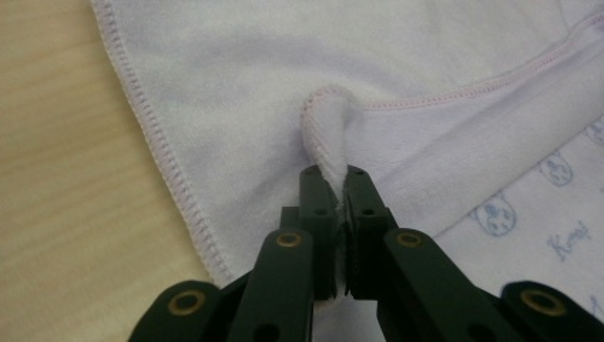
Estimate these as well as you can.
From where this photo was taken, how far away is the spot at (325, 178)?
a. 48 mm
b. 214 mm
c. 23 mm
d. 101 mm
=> d
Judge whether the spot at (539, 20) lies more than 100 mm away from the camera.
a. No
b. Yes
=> b
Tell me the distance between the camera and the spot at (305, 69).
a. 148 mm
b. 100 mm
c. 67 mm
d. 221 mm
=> a
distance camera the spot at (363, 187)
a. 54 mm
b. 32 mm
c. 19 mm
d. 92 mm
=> d
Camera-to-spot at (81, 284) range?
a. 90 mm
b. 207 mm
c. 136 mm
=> a
